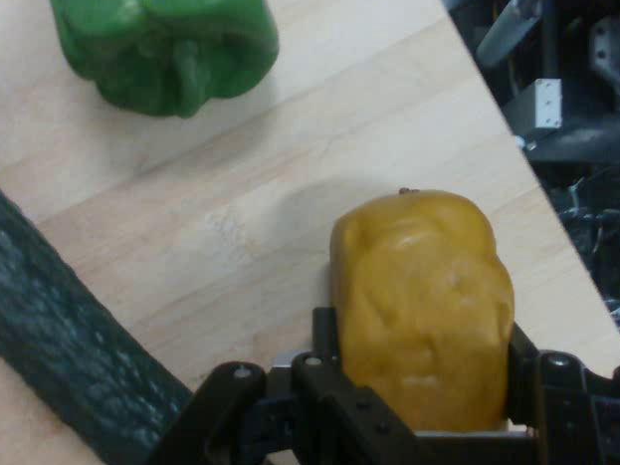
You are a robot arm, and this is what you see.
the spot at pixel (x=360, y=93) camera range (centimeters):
23.0
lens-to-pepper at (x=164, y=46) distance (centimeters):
18.7
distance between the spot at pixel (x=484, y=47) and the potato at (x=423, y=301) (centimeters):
53.4
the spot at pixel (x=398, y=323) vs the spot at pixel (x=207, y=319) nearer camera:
spot at pixel (x=398, y=323)
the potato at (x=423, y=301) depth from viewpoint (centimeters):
16.1
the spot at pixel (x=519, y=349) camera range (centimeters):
15.6
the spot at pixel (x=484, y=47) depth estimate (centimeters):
62.8
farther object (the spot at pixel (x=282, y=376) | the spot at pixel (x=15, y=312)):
spot at pixel (x=15, y=312)
